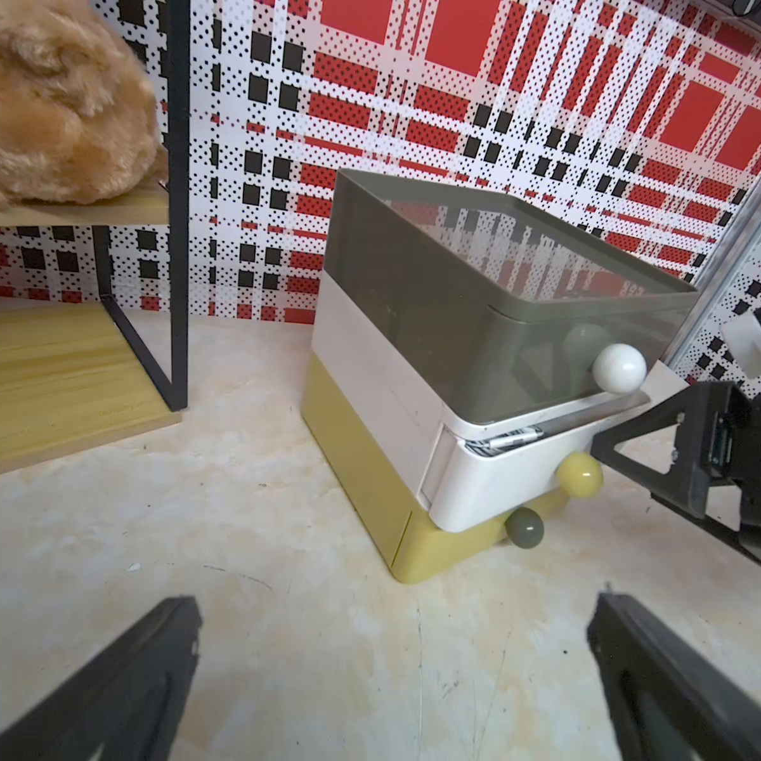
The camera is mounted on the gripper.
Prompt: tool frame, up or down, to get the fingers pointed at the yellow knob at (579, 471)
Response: down

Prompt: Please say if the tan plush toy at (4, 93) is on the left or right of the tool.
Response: left

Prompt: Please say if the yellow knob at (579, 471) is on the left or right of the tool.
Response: right

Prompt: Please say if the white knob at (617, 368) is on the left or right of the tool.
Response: right

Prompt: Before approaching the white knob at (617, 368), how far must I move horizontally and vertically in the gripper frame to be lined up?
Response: 13.0 cm right / 2.1 cm down

